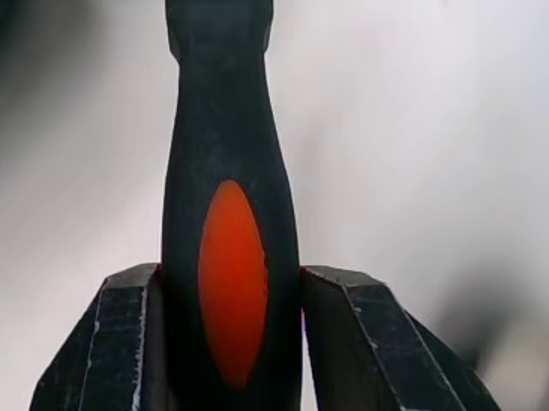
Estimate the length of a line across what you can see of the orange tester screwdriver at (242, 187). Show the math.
Real size ≈ 2.1 cm
Edges: (165, 190), (288, 186)
Apparent size = √((288 - 165)² + (190 - 186)²) = 123 px
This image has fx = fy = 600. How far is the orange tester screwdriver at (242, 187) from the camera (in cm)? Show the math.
Depth = focal length · real size / apparent size = 600 · 2.1 / 123 = 10.2 cm
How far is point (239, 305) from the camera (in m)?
0.095
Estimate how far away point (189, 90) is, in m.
0.104
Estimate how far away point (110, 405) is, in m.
0.064
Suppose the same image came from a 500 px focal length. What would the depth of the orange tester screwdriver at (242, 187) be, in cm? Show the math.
Depth = focal length · real size / apparent size = 500 · 2.1 / 123 = 8.5 cm
